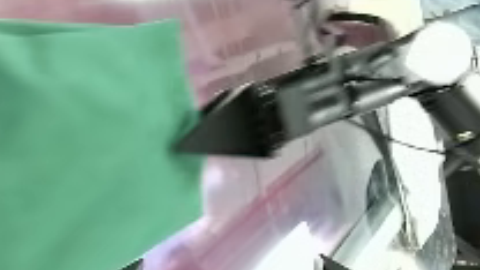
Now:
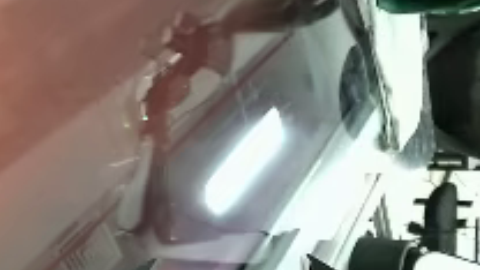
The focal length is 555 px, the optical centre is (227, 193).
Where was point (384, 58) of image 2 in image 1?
[401, 163]
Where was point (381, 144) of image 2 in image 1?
[402, 240]
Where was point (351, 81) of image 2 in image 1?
[372, 180]
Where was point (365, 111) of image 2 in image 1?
[386, 208]
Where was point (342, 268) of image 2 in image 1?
out of view
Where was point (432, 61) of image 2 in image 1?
[454, 177]
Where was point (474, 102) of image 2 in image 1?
out of view
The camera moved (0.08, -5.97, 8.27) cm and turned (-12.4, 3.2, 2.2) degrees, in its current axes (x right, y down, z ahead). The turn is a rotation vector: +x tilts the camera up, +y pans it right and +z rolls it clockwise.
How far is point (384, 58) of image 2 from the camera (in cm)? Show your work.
In image 1: (401, 163)
Lens distortion: small
With the camera's turn undone = (401, 163) rotated by (12.4, -3.2, -2.2) degrees = (370, 34)
Parallax in y = 34 - 58 = -24 px
Pixels from centre = 34 - 193 = -159 px
Depth = (focal length * move down - pixels from centre * move ahead) / parallax = (555 * (-5.97) - (-159) * 8.27) / (-24) = (-3313.35 - (-1314.93)) / (-24) = -1998.42 / (-24) = 83.3 cm
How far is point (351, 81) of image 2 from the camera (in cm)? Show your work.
In image 1: (372, 180)
Lens distortion: small
With the camera's turn undone = (372, 180) rotated by (12.4, -3.2, -2.2) degrees = (340, 53)
Parallax in y = 53 - 81 = -28 px
Pixels from centre = 53 - 193 = -140 px
Depth = (focal length * move down - pixels from centre * move ahead) / parallax = (555 * (-5.97) - (-140) * 8.27) / (-28) = (-3313.35 - (-1157.8)) / (-28) = -2155.55 / (-28) = 77.0 cm
